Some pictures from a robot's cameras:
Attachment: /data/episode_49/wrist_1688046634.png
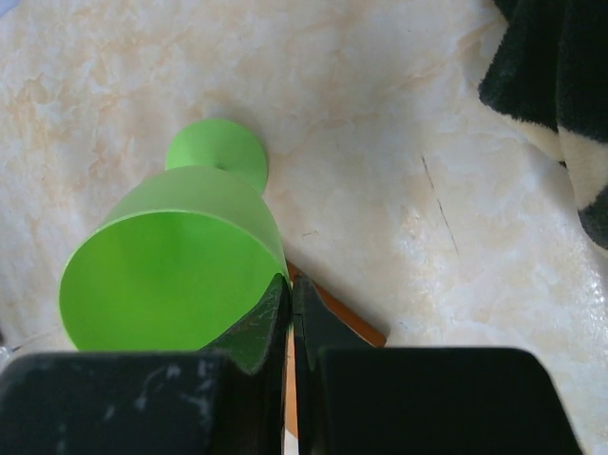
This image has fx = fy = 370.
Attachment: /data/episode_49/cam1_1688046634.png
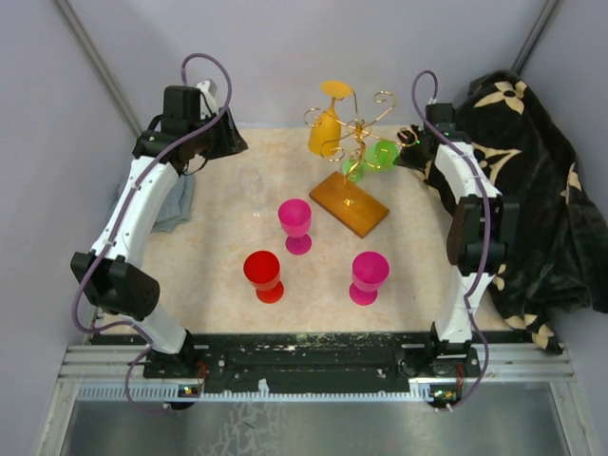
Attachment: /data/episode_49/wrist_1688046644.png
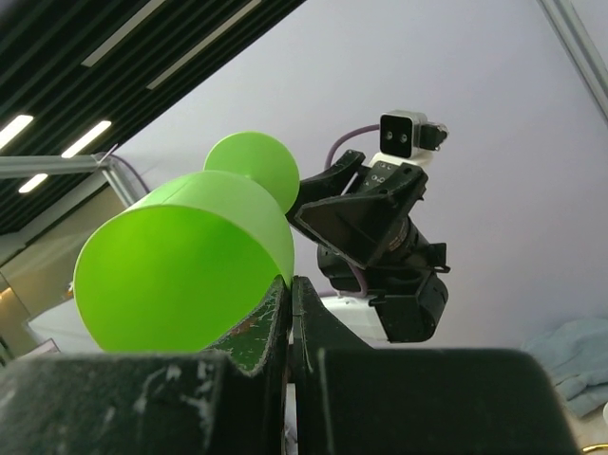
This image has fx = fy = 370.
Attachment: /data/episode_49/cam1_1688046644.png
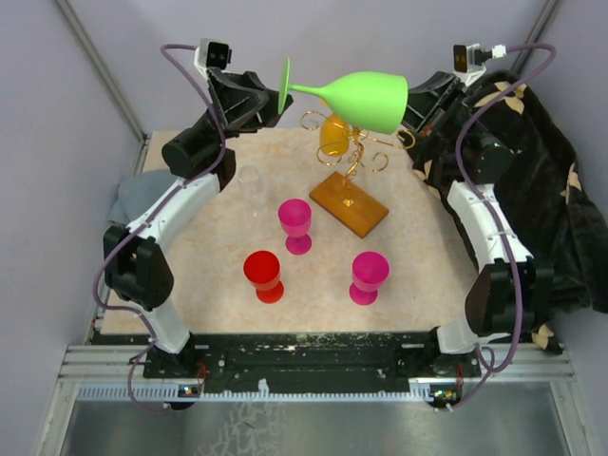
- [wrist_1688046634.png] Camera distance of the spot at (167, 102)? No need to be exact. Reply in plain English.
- The spot at (167, 102) is at a depth of 0.31 metres.
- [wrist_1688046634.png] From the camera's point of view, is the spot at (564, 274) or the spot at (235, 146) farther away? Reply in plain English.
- When the spot at (235, 146) and the spot at (564, 274) are compared by camera distance, the farther is the spot at (235, 146).
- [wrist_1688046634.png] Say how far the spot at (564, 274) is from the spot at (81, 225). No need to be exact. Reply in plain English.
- The distance of the spot at (564, 274) from the spot at (81, 225) is about 0.43 metres.
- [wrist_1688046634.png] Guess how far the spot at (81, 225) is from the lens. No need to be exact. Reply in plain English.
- In camera coordinates, the spot at (81, 225) has a depth of 0.40 metres.
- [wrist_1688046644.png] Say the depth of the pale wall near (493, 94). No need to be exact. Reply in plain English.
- From where the picture was taken, the pale wall near (493, 94) is about 0.76 metres away.
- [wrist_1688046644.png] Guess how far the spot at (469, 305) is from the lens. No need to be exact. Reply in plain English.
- Measured from the camera, the spot at (469, 305) is 0.87 metres away.
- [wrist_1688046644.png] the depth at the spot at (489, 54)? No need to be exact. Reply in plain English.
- The distance between the lens and the spot at (489, 54) is 0.75 metres.
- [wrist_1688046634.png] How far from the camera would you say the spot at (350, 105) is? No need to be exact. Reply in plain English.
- Seen from the camera, the spot at (350, 105) lies at a depth of 0.24 metres.
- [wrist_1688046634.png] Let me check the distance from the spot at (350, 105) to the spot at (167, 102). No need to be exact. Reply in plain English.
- The estimated distance from the spot at (167, 102) to the spot at (350, 105) is 0.16 metres.
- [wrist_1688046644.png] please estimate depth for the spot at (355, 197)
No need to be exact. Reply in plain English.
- The spot at (355, 197) sits 0.30 metres from the camera.
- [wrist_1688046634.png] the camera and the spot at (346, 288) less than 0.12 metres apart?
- no
